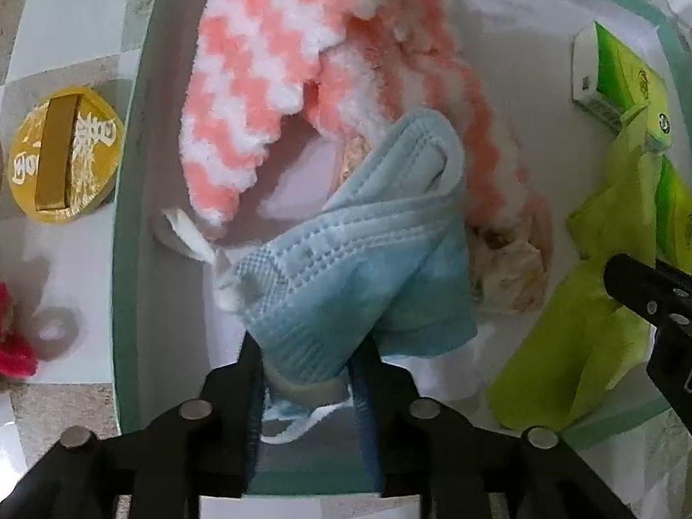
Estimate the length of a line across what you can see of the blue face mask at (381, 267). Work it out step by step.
True size ~ 6.7 cm
Endpoints: (261, 353), (463, 209)
Size in pixels = sqrt((463 - 261)**2 + (353 - 209)**2) = 248 px
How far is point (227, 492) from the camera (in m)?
0.065
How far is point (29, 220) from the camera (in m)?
0.133
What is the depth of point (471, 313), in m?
0.121
